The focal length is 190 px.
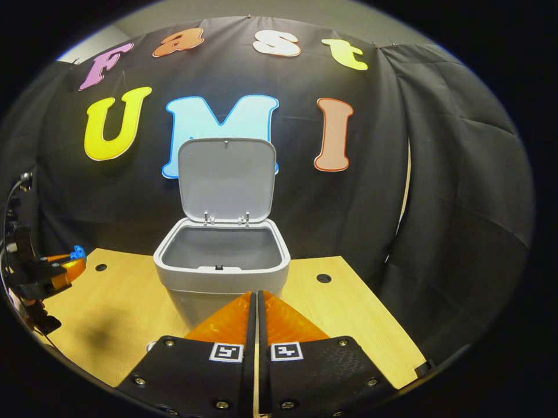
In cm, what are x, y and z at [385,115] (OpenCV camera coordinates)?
(42.4, -40.3, 54.1)

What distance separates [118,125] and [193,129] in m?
0.290

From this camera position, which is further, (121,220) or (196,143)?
(121,220)

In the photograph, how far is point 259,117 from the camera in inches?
19.44

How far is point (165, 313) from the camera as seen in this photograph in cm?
34.3

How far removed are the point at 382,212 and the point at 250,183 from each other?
546 mm

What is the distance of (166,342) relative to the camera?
5.2cm

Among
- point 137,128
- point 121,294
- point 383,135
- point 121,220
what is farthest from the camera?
point 383,135

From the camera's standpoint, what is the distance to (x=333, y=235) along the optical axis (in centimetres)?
71.5

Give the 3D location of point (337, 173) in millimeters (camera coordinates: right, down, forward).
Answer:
(207, -139, 622)

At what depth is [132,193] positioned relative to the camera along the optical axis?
1.572 ft

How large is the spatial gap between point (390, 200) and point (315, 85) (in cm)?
54.4

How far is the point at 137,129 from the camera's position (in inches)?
16.26

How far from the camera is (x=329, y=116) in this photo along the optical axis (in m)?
0.538

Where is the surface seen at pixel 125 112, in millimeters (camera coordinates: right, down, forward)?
(-490, -380, 373)

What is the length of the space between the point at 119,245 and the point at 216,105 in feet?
2.316

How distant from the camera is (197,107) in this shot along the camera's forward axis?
1.442ft

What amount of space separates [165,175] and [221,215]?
279 mm

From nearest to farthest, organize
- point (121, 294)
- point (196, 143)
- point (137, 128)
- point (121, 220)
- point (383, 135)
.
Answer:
point (196, 143), point (121, 294), point (137, 128), point (121, 220), point (383, 135)

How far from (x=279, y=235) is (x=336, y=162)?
41.2 centimetres

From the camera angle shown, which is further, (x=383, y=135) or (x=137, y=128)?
(x=383, y=135)

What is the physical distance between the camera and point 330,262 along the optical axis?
0.706 meters

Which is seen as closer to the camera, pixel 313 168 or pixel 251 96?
pixel 251 96
